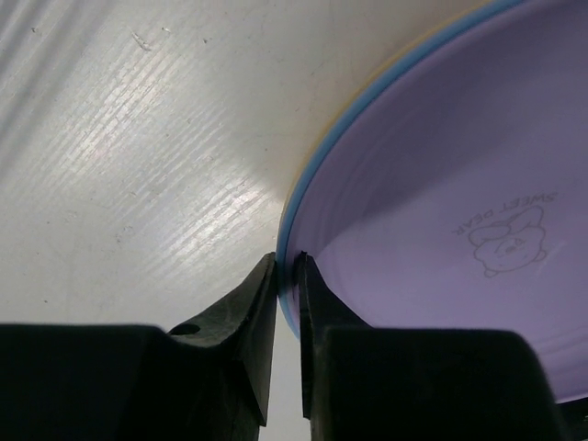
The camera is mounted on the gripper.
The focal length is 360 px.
At what distance from the camera does the point at column 102, row 188 appear? Use cm. Just the number.
17
Distance from the point at column 364, row 122 to the point at column 40, row 248? Use cm. Just the number.
17
Between the point at column 175, row 174 and the point at column 72, row 20, what's closest to the camera?
point at column 72, row 20
